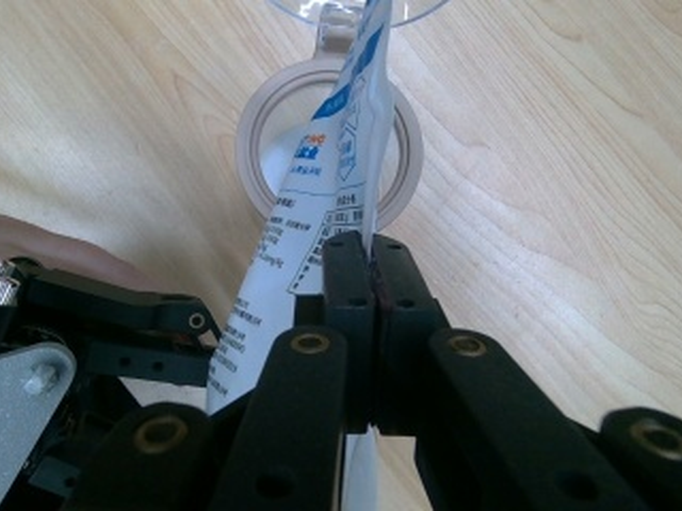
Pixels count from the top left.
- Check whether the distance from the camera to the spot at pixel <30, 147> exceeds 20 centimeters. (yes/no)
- Yes
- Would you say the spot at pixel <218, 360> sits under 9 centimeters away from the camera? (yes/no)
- No
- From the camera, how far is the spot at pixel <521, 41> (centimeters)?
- About 30.1 centimeters.
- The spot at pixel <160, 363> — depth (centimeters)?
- 14.3 centimeters or so.
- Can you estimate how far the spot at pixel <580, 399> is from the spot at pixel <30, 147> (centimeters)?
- Approximately 37.3 centimeters.
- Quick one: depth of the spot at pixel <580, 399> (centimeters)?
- It's roughly 29.9 centimeters from the lens.
